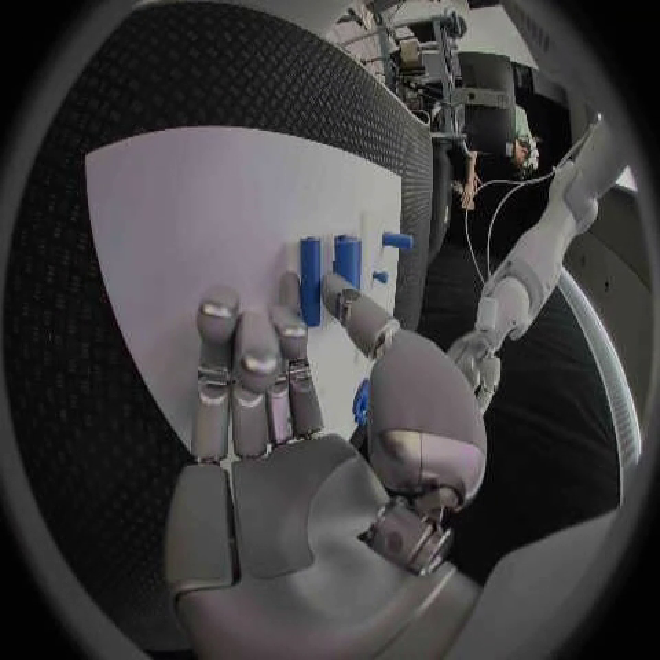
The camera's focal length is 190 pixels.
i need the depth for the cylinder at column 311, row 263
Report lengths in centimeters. 12.8 cm
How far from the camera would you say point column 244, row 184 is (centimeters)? 9.1 cm
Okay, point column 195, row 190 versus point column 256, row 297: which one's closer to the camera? point column 195, row 190
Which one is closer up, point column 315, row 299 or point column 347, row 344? point column 315, row 299
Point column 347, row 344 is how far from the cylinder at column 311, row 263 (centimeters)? 12.5 cm
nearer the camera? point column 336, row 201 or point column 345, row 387 point column 336, row 201
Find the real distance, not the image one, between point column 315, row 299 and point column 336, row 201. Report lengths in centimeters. 8.1 cm
